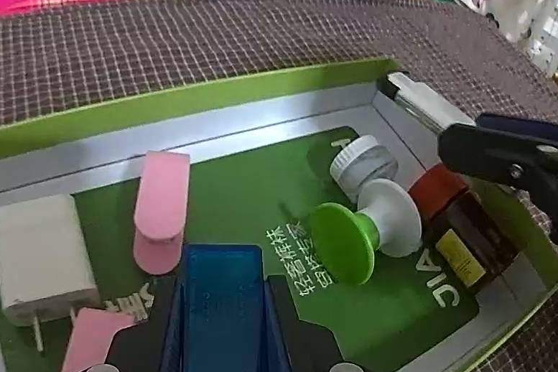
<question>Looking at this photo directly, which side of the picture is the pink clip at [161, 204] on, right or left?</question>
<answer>left</answer>
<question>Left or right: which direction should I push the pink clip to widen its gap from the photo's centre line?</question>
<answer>left</answer>
